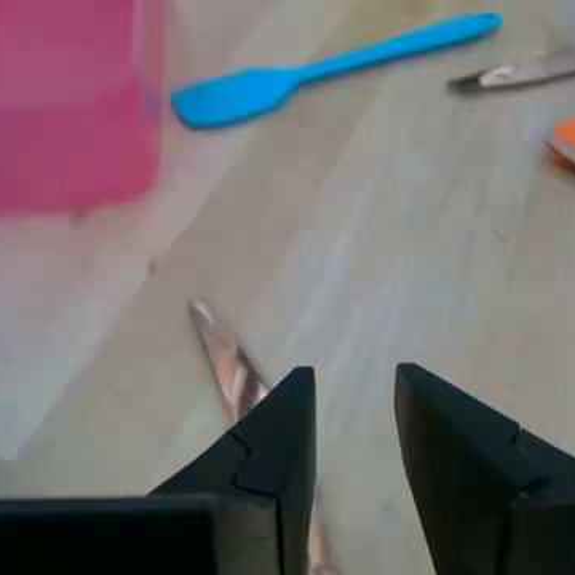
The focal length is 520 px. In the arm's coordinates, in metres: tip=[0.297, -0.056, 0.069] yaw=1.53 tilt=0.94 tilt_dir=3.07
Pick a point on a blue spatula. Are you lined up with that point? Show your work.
Blue spatula: at (219, 103)
Going straight down, the gripper lands at: (323, 478)
Offset right in the image ~ -0.053 m
Offset up in the image ~ 0.196 m
Image right, in the arm's axes = (cos(yaw), sin(yaw)) = (cos(1.53), sin(1.53)) = (0.041, 0.999)
Image up, in the arm's axes = (-sin(yaw), cos(yaw)) = (-0.999, 0.041)
Move = offset right * image right + offset up * image up = -0.053 * (0.041, 0.999) + 0.196 * (-0.999, 0.041) = (-0.198, -0.045) m
Goal = tip + move = (0.297, -0.056) + (-0.198, -0.045) = (0.099, -0.101) m
Distance to move = sqrt((-0.198)**2 + (-0.045)**2) = 0.203 m
Lined up (within 0.02 m)? 0.203 >= 0.02, so no
